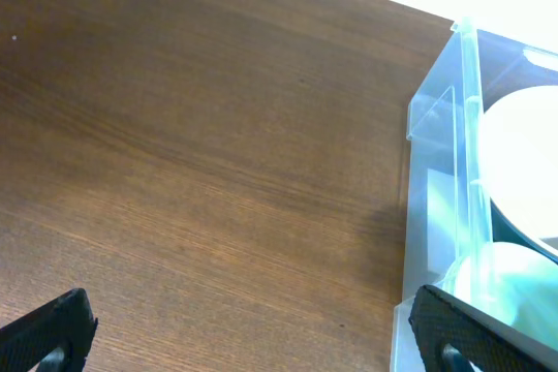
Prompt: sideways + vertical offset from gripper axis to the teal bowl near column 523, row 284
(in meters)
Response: 0.243 right; 0.140 down

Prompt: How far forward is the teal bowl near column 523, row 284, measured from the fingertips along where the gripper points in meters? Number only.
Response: 0.161

